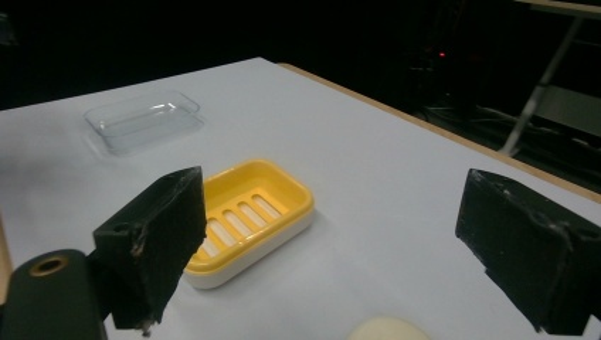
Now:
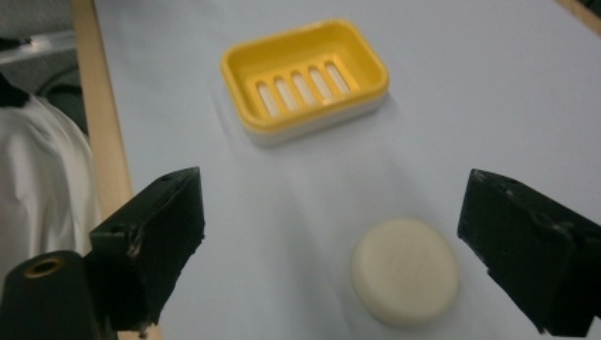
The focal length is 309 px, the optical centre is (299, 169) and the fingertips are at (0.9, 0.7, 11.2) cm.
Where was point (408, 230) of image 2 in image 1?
[385, 327]
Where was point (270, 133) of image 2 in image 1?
[215, 272]
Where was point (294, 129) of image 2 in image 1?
[239, 262]
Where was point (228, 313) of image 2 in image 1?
out of view
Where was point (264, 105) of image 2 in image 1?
[202, 248]
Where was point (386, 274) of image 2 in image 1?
out of view
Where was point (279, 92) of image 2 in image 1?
[215, 233]
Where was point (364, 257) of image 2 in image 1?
out of view
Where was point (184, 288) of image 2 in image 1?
out of view
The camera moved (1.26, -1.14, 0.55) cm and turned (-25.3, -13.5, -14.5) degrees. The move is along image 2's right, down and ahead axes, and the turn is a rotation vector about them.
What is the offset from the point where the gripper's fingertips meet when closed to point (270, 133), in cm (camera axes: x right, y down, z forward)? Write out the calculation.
Match in image 1: (215, 272)
Lens distortion: small
Corrected for the turn = (215, 272) rotated by (25.3, 13.5, 14.5) degrees = (287, 118)
Shift in x = 287 - 270 = 17 px
Pixels from centre = 287 - 299 = -12 px
Depth = (focal length · move right - pixels from centre · move ahead) / shift = (309 · 1.26 - (-12) · 0.55) / 17 = (389.34 - (-6.6)) / 17 = 395.94 / 17 = 23.3 cm
Right of the camera = (x - centre x) · depth / focal length = (270 - 299) · 23.3 / 309 = -2.2 cm
Down from the camera = (y - centre y) · depth / focal length = (133 - 169) · 23.3 / 309 = -2.7 cm
From the fingertips = (right, down, depth) - fingertips = (-2.2, -2.7, 23.3) - (0.9, 0.7, 11.2) = (-3.1, -3.4, 12.1) cm
Between the fingers? no
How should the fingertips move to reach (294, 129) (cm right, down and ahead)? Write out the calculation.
Match in image 1: (239, 262)
Lens distortion: small
Corrected for the turn = (239, 262) rotated by (25.3, 13.5, 14.5) degrees = (310, 115)
Shift in x = 310 - 294 = 16 px
Pixels from centre = 310 - 299 = 11 px
Depth = (focal length · move right - pixels from centre · move ahead) / shift = (309 · 1.26 - 11 · 0.55) / 16 = (389.34 - 6.05) / 16 = 383.29 / 16 = 24.0 cm
Right of the camera = (x - centre x) · depth / focal length = (294 - 299) · 24.0 / 309 = -0.4 cm
Down from the camera = (y - centre y) · depth / focal length = (129 - 169) · 24.0 / 309 = -3.1 cm
From the fingertips = (right, down, depth) - fingertips = (-0.4, -3.1, 24.0) - (0.9, 0.7, 11.2) = (-1.3, -3.8, 12.8) cm
Between the fingers? no
